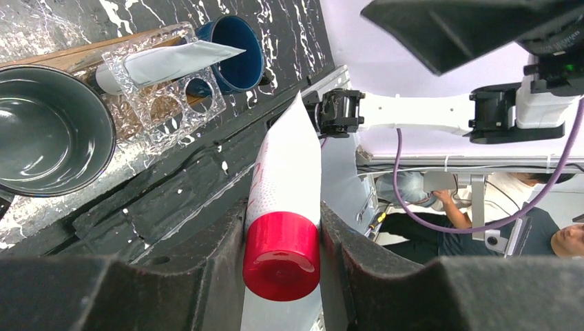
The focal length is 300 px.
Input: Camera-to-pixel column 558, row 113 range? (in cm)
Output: ~39.8cm
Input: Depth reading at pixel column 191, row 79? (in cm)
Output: ~30.6cm
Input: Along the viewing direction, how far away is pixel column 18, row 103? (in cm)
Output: ~25.0cm
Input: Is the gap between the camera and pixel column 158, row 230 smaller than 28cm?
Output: no
